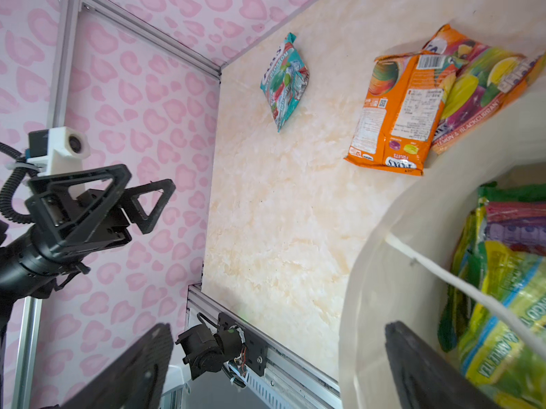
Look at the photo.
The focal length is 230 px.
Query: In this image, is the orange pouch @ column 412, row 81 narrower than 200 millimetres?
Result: yes
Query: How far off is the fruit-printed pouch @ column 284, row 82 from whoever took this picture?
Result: 498 millimetres
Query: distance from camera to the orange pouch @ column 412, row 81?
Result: 309 millimetres
